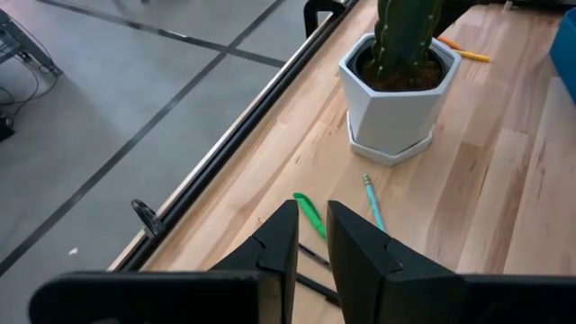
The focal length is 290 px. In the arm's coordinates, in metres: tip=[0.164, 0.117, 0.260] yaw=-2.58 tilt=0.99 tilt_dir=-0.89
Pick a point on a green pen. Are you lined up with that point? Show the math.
Green pen: pixel (310, 214)
Where the gripper would land if lowered vertically: below the image
Offset right in the image ≈ -0.032 m
Offset up in the image ≈ 0.133 m
Image right, in the arm's axes = (cos(yaw), sin(yaw)) = (cos(-2.58), sin(-2.58)) = (-0.846, -0.533)
Image up, in the arm's axes = (-sin(yaw), cos(yaw)) = (0.533, -0.846)
Move = offset right · image right + offset up · image up = -0.032 · (-0.846, -0.533) + 0.133 · (0.533, -0.846) = (0.098, -0.095) m
New position = tip + move = (0.164, 0.117) + (0.098, -0.095) = (0.262, 0.022) m
Length of the move = √(0.098² + (-0.095)²) = 0.136 m
Lined up (within 0.02 m)? 0.136 ≥ 0.02, so no
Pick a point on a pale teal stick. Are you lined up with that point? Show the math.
Pale teal stick: pixel (373, 200)
Where the gripper would land if lowered vertically: below the image
Offset right in the image ≈ 0.056 m
Offset up in the image ≈ 0.149 m
Image right, in the arm's axes = (cos(yaw), sin(yaw)) = (cos(-2.58), sin(-2.58)) = (-0.846, -0.533)
Image up, in the arm's axes = (-sin(yaw), cos(yaw)) = (0.533, -0.846)
Move = offset right · image right + offset up · image up = 0.056 · (-0.846, -0.533) + 0.149 · (0.533, -0.846) = (0.032, -0.156) m
New position = tip + move = (0.164, 0.117) + (0.032, -0.156) = (0.196, -0.039) m
Length of the move = √(0.032² + (-0.156)²) = 0.159 m
Lined up (within 0.02 m)? 0.159 ≥ 0.02, so no
